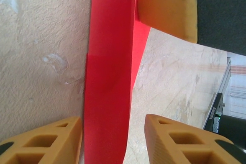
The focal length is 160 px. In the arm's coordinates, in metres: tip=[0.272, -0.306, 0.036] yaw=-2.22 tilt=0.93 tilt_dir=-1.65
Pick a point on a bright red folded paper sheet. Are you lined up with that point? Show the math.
Bright red folded paper sheet: pixel (108, 68)
Going straight down, the gripper lands at: (99, 118)
Gap right in the picture ≈ 0.005 m
Gap up in the picture ≈ 0.030 m
Picture right, in the arm's axes = (cos(yaw), sin(yaw)) = (cos(-2.22), sin(-2.22)) = (-0.605, -0.797)
Picture up, in the arm's axes = (-sin(yaw), cos(yaw)) = (0.797, -0.605)
Move = gap right * picture right + gap up * picture up = 0.005 * (-0.605, -0.797) + 0.030 * (0.797, -0.605) = (0.021, -0.022) m
New position = tip + move = (0.272, -0.306) + (0.021, -0.022) = (0.293, -0.328) m
Distance to move = sqrt(0.021^2 + (-0.022)^2) = 0.030 m
Lined up (within 0.02 m)? 0.030 >= 0.02, so no
